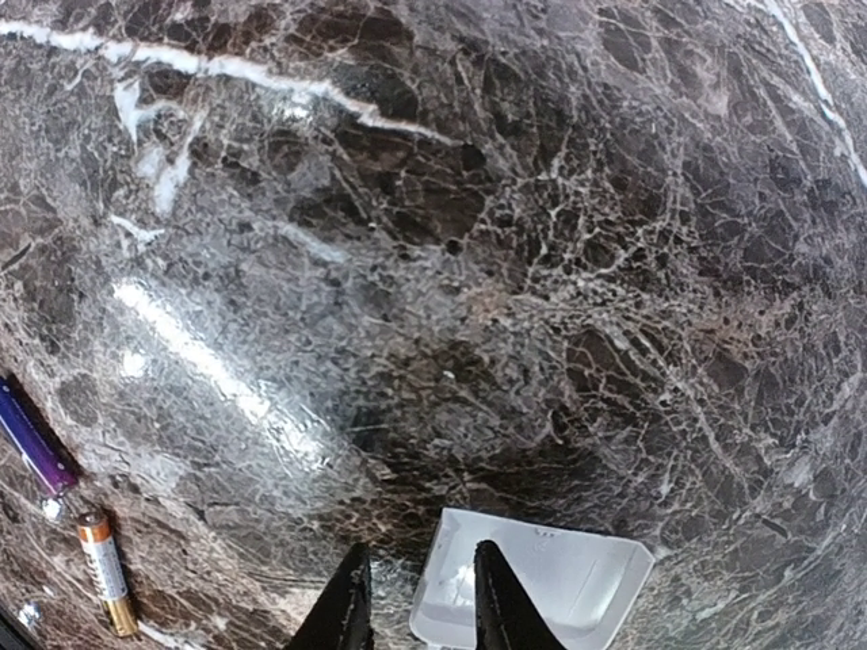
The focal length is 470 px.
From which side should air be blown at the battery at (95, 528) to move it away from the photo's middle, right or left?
Right
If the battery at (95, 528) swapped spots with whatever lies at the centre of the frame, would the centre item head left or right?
Left
